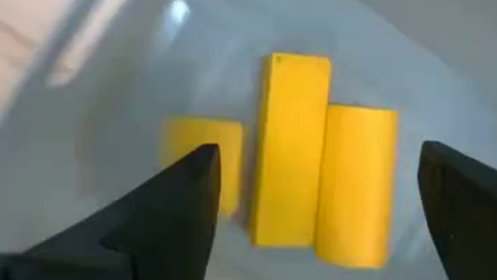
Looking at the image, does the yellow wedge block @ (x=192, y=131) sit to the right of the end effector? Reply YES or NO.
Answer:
NO
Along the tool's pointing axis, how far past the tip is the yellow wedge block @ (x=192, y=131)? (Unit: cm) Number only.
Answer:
5.0
